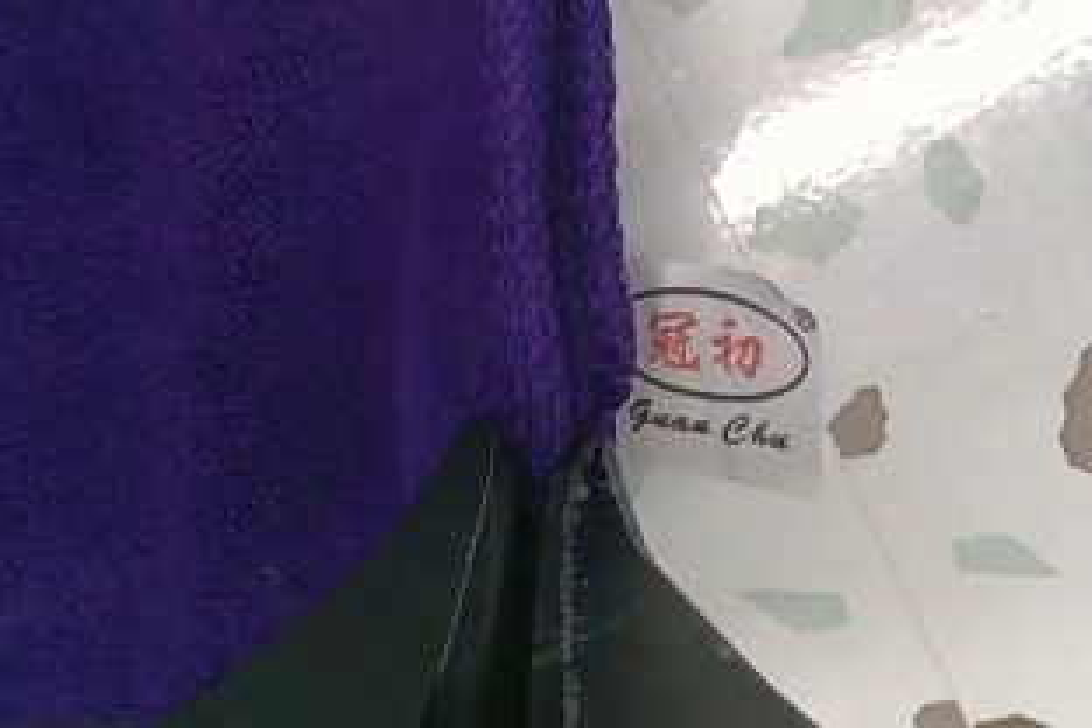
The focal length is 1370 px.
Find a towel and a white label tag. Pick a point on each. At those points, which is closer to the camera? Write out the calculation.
Towel: at (40, 110), depth ≈ 15.9 cm
White label tag: at (722, 400), depth ≈ 18.3 cm
Compare the depths: 15.9 < 18.3
Closer to the camera: towel
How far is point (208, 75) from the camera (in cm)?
15.9
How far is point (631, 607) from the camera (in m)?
0.10
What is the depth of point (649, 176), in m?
0.17
